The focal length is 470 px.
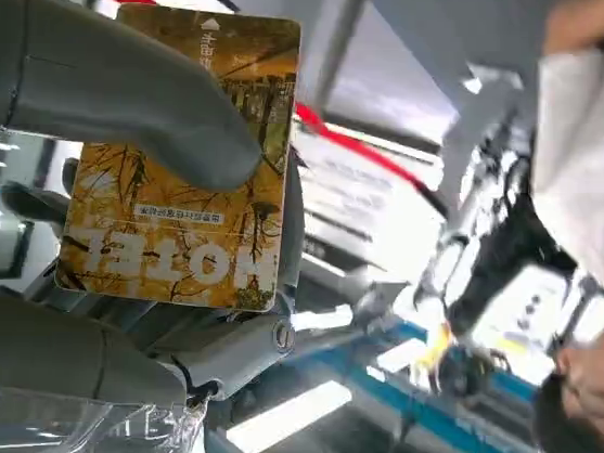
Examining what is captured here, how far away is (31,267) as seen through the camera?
306.1 centimetres

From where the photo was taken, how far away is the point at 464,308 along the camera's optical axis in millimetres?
1914

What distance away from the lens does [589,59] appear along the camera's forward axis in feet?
2.42

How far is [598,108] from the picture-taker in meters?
0.77

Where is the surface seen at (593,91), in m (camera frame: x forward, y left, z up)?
(0.759, -0.438, 0.205)

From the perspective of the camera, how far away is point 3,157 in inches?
115.42

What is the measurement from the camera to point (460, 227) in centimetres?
186.2

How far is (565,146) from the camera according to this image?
31.54 inches

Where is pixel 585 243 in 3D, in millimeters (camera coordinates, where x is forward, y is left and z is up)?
(851, -479, -29)

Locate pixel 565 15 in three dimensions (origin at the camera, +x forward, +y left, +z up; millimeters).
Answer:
(718, -376, 304)

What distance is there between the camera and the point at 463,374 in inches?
80.36

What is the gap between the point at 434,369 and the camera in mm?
2018
